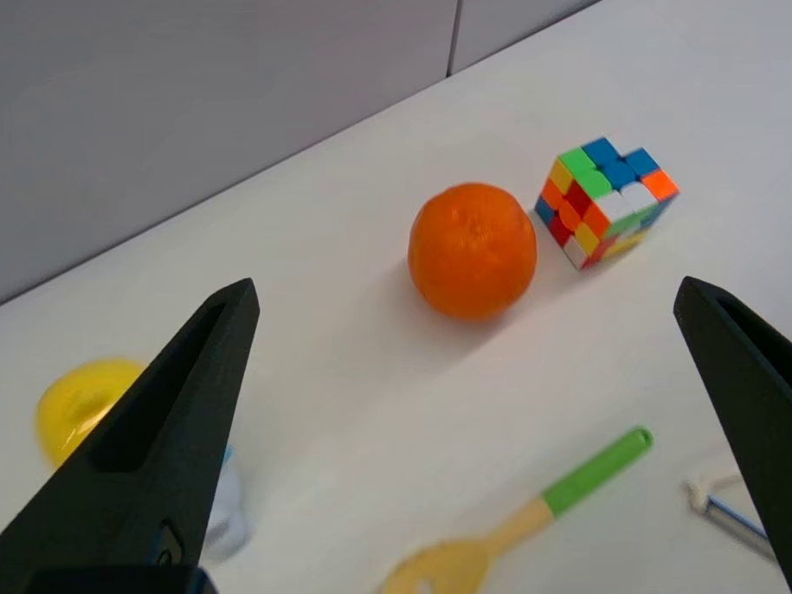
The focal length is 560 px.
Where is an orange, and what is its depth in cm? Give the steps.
Position in the image: (472, 239)
Opposite edges: (472, 183), (472, 319)
Span in pixels = 319 − 183 = 136 px
Physical span ≈ 7.6 cm
Distance = focal length × physical span ÷ span in pixels = 560 × 7.6 ÷ 136 = 31.3 cm
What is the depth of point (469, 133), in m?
0.418
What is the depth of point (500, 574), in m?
0.293
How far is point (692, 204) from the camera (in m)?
0.405
